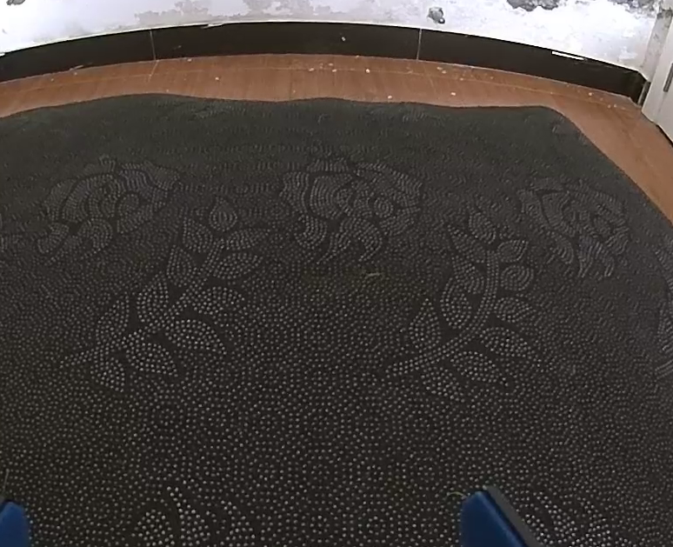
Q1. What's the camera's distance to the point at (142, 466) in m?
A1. About 0.211m

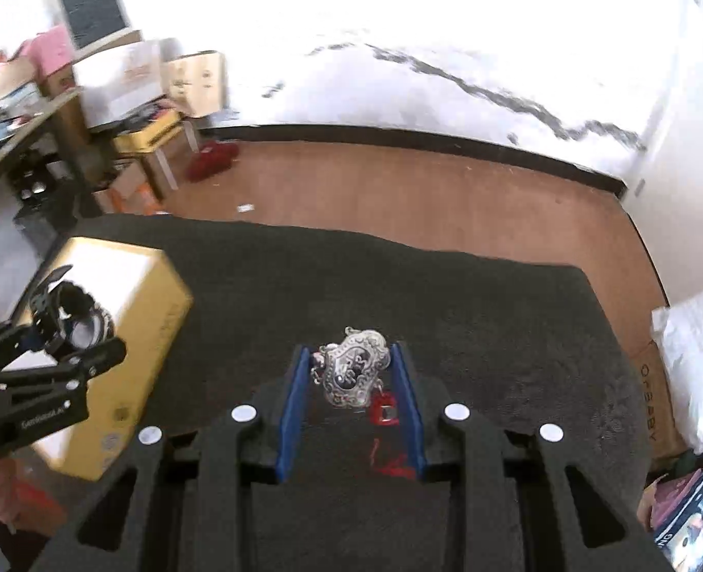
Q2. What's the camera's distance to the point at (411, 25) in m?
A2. About 0.980m

